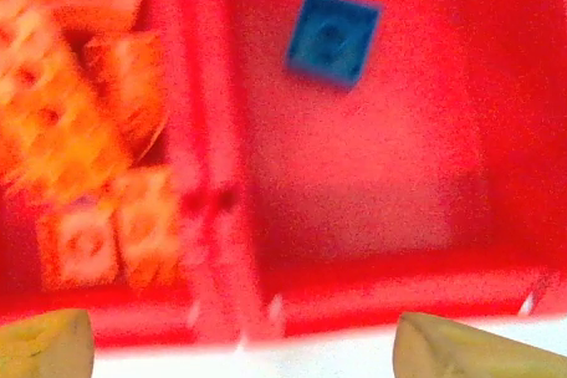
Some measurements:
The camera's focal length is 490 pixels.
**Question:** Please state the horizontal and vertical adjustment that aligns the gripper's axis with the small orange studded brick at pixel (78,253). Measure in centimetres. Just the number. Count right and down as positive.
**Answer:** -7.2, 6.0

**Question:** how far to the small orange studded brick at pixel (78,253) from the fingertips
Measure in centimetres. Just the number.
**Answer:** 13.9

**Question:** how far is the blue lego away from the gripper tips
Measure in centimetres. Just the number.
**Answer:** 14.7

